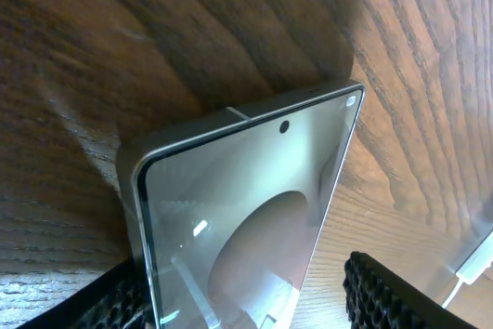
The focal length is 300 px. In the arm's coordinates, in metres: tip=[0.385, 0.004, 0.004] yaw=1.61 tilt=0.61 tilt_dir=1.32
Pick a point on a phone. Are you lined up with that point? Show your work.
Phone: pixel (228, 176)
Going straight down, the gripper lands at: (234, 250)
Error right in the image ≈ -0.003 m
Error up in the image ≈ 0.034 m
Image right, in the arm's axes = (cos(yaw), sin(yaw)) = (cos(1.61), sin(1.61)) = (-0.039, 0.999)
Image up, in the arm's axes = (-sin(yaw), cos(yaw)) = (-0.999, -0.039)
Move = error right * image right + error up * image up = -0.003 * (-0.039, 0.999) + 0.034 * (-0.999, -0.039) = (-0.034, -0.004) m
Goal = tip + move = (0.385, 0.004) + (-0.034, -0.004) = (0.351, 0.000) m
Distance to move = sqrt((-0.034)^2 + (-0.004)^2) = 0.034 m
Lined up (within 0.02 m)? 0.034 >= 0.02, so no
